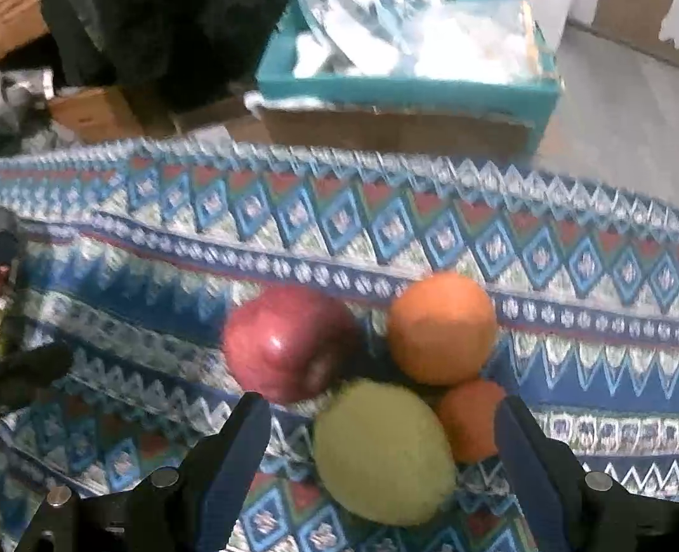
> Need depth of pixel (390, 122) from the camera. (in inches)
17.1 inches
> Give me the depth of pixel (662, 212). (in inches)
9.2 inches
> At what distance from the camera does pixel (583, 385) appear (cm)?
21.2 centimetres
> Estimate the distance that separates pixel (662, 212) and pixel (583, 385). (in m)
0.162 metres
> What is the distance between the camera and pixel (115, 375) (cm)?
24.3 centimetres
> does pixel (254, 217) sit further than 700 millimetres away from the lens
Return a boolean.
False
